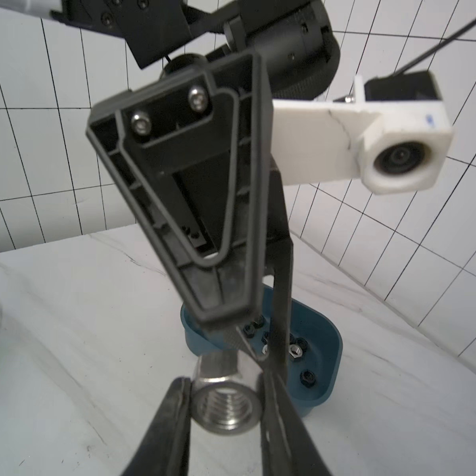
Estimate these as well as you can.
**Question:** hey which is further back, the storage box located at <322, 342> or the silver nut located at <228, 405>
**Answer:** the storage box

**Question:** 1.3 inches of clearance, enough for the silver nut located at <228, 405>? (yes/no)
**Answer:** yes

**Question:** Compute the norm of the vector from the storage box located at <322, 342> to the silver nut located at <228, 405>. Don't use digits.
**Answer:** seventeen inches

